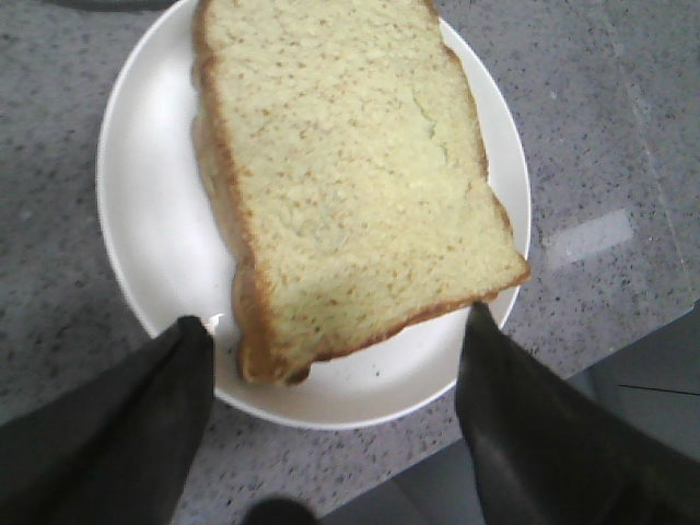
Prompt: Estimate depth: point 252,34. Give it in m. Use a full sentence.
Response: Along the camera's viewing axis, point 252,34 is 0.184 metres out.

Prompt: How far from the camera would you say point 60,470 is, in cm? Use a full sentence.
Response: Point 60,470 sits 6.3 centimetres from the camera.

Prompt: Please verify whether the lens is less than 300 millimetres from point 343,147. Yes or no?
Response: yes

